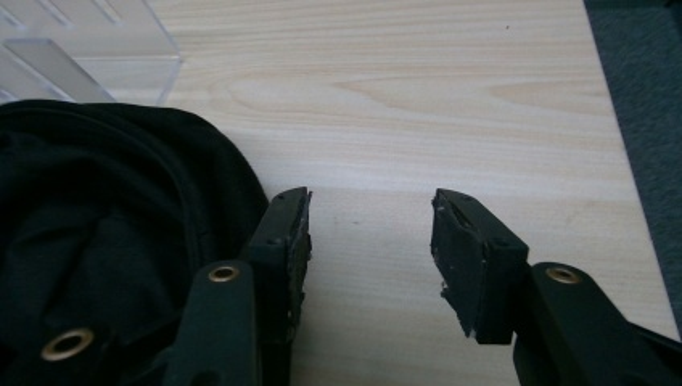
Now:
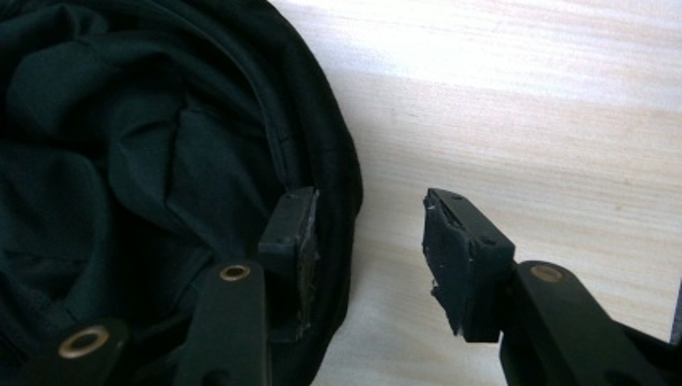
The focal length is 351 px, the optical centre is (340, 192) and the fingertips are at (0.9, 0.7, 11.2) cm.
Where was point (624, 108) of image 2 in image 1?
[558, 201]
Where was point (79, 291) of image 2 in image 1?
out of view
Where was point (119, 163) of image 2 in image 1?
[3, 272]
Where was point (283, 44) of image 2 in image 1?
[215, 148]
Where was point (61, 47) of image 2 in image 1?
out of view
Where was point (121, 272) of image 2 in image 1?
out of view
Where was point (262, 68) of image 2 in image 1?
[189, 167]
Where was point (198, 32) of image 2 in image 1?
[132, 141]
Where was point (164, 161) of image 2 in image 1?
[61, 270]
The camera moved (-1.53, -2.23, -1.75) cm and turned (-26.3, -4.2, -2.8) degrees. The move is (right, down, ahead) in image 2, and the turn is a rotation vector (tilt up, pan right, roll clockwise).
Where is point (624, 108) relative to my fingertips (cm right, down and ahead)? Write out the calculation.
Same point in image 1: (558, 201)
Lens distortion: small
With the camera's turn undone = (558, 201) rotated by (26.3, 4.2, 2.8) degrees = (623, 39)
Parallax in y = 39 − 108 = -69 px
Pixels from centre = 39 − 192 = -153 px
Depth = (focal length × move down − pixels from centre × move ahead) ÷ parallax = (351 × (-2.23) − (-153) × (-1.75)) ÷ (-69) = (-782.73 − 267.75) ÷ (-69) = -1050.48 ÷ (-69) = 15.2 cm
Right of the camera ≈ 12.5 cm
Down from the camera ≈ -3.7 cm
Offset = (right, down, depth) − fingertips = (12.5, -3.7, 15.2) − (0.9, 0.7, 11.2) = (11.6, -4.4, 4.0) cm
If I closed now, would that point be between the fingertips? no
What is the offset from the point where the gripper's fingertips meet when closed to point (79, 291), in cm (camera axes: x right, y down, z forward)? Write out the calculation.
Same point in image 1: out of view, so can't triangulate
Estimated depth ≈ 13.7 cm
Right of the camera = (x − centre x) × depth ÷ focal length = (79 − 340) × 13.7 ÷ 351 = -10.2 cm
Down from the camera = (y − centre y) × depth ÷ focal length = (291 − 192) × 13.7 ÷ 351 = 3.9 cm
Offset = (right, down, depth) − fingertips = (-10.2, 3.9, 13.7) − (0.9, 0.7, 11.2) = (-11.1, 3.2, 2.5) cm
If I closed now, would that point be between the fingertips? no
